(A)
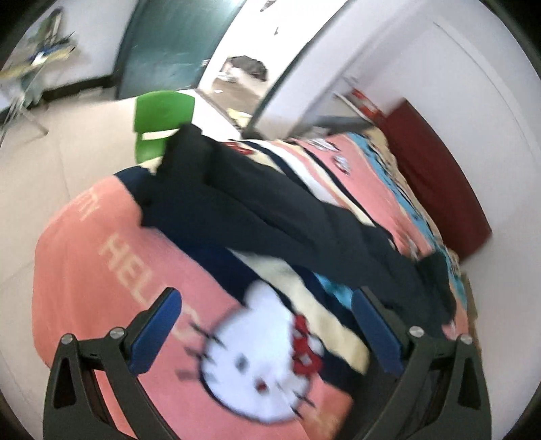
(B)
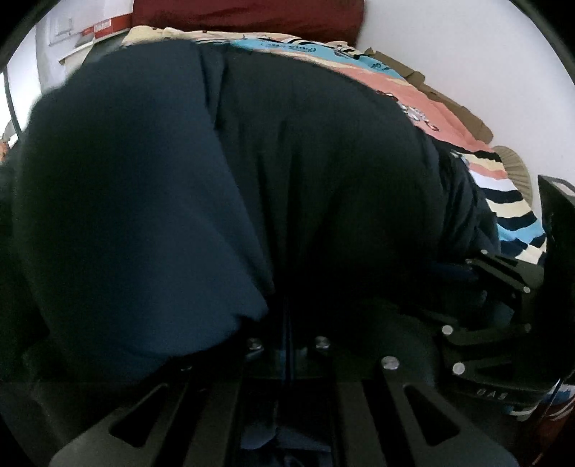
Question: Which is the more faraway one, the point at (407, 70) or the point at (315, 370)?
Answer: The point at (407, 70)

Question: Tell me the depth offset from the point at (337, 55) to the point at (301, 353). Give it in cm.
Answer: -67.4 cm

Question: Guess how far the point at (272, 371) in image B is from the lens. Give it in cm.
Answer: 6.6 cm

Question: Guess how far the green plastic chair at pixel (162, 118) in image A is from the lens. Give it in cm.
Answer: 58.5 cm

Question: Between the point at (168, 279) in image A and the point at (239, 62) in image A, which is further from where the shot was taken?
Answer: The point at (239, 62) in image A

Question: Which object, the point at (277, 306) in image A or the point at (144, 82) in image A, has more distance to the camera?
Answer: The point at (144, 82) in image A

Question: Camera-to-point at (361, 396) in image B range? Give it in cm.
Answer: 5.0 cm

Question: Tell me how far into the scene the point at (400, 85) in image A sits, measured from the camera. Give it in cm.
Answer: 116.3 cm

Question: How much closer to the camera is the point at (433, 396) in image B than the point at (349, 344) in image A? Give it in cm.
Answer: 17.9 cm

